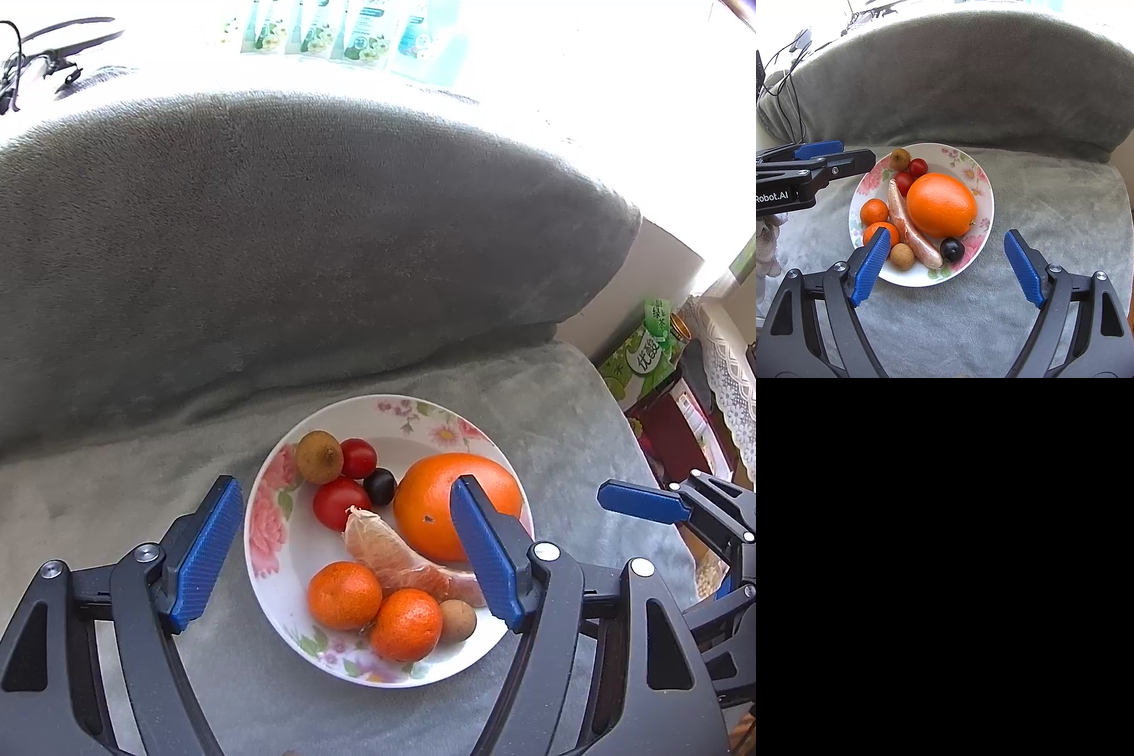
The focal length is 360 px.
i need the depth for the boxes located at (645, 355)
Report lengths in centimeters. 57.2 cm
Between the point at (630, 330) and the point at (140, 325), which is at greater depth? The point at (630, 330)
At what distance from the camera does the point at (378, 482) appear, in centimeters? 20.7 cm
